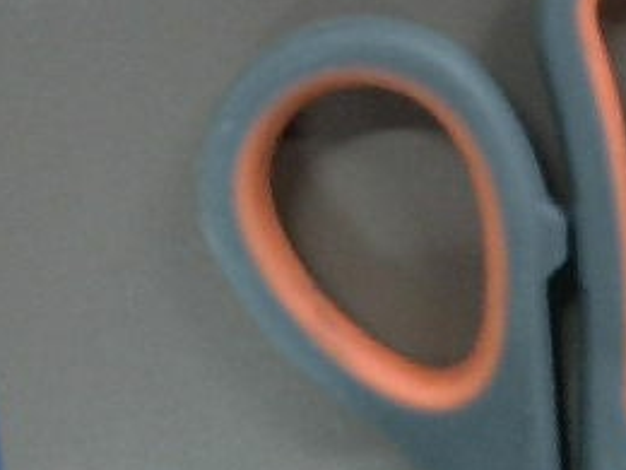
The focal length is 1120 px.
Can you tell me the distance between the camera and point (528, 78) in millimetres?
136

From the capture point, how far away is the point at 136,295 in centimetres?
15.2

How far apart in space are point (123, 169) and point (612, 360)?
6.6cm

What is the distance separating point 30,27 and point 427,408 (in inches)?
2.70

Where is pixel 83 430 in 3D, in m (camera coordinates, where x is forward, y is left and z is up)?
(0.157, 0.030, -0.026)

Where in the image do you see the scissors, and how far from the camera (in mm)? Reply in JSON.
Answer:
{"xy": [540, 360], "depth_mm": 133}

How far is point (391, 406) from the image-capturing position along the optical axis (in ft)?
0.456

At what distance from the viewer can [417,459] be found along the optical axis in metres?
0.139

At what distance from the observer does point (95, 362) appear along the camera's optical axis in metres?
0.155

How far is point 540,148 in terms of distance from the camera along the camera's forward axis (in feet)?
0.445

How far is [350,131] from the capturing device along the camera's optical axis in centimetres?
14.0

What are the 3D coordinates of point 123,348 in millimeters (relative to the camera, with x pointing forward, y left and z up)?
(154, 24, -15)

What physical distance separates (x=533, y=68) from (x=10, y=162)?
0.068 meters

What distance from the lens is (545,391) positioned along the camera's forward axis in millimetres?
133

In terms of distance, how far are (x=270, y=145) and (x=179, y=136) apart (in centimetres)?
1.3
